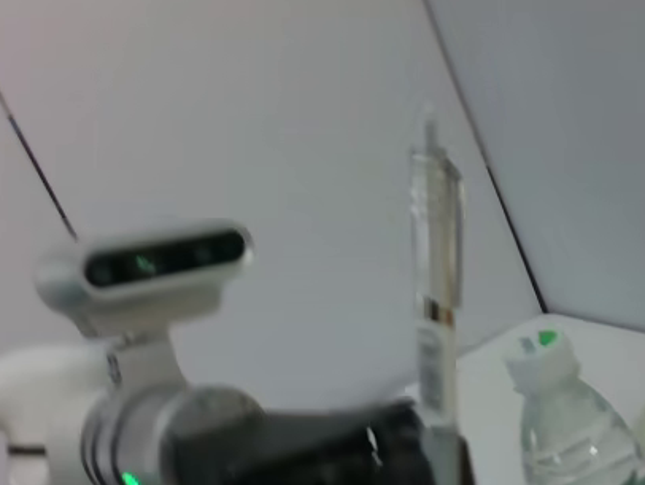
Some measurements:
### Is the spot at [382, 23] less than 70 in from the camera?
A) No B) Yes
B

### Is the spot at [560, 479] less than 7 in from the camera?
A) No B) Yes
A

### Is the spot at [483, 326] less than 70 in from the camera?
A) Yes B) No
A

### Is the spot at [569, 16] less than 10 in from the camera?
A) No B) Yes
A

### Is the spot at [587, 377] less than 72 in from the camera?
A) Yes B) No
A

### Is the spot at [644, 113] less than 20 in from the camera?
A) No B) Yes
A

